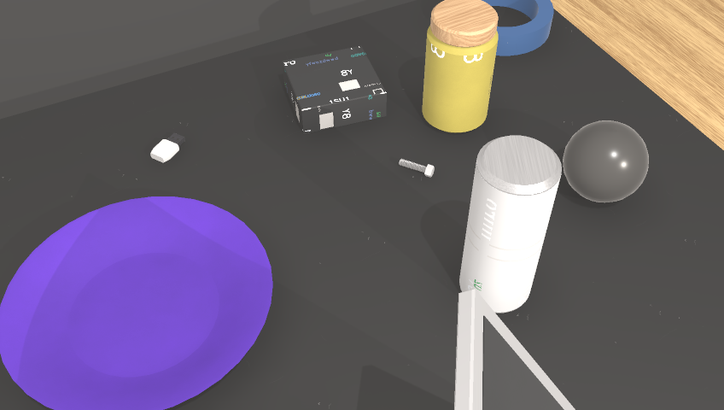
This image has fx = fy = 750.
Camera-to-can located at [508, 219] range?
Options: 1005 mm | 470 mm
470 mm
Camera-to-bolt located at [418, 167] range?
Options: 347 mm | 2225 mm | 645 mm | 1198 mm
645 mm
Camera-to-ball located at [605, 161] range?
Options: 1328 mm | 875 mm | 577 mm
577 mm
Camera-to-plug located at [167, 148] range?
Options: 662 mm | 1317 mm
662 mm
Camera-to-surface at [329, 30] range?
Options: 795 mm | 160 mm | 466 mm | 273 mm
795 mm
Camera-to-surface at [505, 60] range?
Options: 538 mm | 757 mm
757 mm
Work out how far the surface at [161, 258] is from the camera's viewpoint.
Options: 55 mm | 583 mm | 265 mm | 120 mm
583 mm
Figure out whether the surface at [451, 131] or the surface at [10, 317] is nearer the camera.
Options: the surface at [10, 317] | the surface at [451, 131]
the surface at [10, 317]
